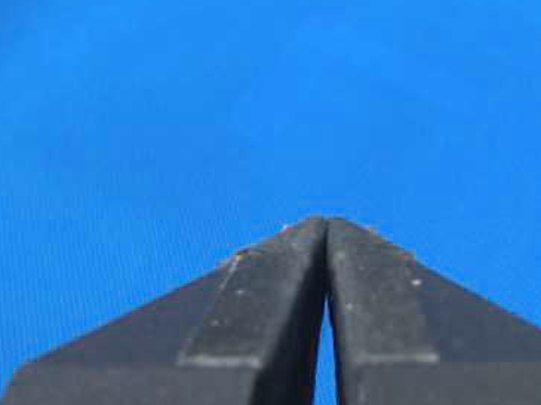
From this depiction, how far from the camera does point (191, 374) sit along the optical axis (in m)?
0.078

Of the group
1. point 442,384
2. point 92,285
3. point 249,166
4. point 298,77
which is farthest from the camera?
point 298,77

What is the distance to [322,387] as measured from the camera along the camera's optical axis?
0.249m

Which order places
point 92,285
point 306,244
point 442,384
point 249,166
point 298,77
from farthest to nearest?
point 298,77, point 249,166, point 92,285, point 306,244, point 442,384

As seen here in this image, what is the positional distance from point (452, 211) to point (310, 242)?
168 mm

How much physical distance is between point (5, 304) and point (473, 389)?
0.194 meters

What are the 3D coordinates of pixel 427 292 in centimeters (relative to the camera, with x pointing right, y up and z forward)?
(1.7, -1.0, 10.5)

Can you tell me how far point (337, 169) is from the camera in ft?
0.976

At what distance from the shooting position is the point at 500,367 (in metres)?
0.079

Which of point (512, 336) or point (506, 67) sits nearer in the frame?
point (512, 336)

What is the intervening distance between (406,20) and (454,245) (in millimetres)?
101

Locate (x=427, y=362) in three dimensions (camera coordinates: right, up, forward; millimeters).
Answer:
(13, -13, 80)

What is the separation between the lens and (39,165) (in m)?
0.281

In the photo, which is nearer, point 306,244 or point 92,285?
point 306,244

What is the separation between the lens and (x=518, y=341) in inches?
3.43

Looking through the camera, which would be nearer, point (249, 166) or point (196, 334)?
point (196, 334)

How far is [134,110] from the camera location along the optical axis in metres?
0.300

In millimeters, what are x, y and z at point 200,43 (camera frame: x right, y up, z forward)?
(-23, 53, 323)

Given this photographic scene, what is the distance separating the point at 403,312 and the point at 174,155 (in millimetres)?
200

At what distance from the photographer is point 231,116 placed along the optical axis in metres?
0.305

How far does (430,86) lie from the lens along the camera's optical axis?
12.91 inches

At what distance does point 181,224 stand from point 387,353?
19.5 centimetres

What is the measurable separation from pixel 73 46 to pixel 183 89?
0.125ft
